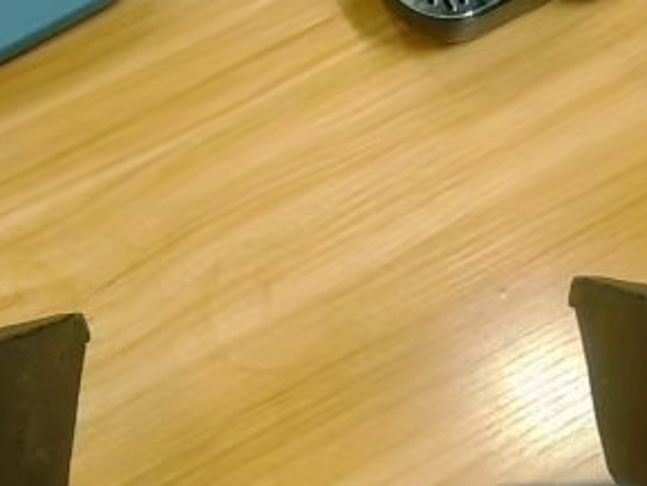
Looking at this photo, what's the depth of point column 104, row 357 (inches)? Roughly is fine. That's 11 in.
Looking at this photo, what's the depth of point column 81, row 195 (inches)? Roughly is fine. That's 12 in.
Looking at this photo, what's the depth of point column 511, row 316 (inches)? Roughly is fine. That's 11 in.
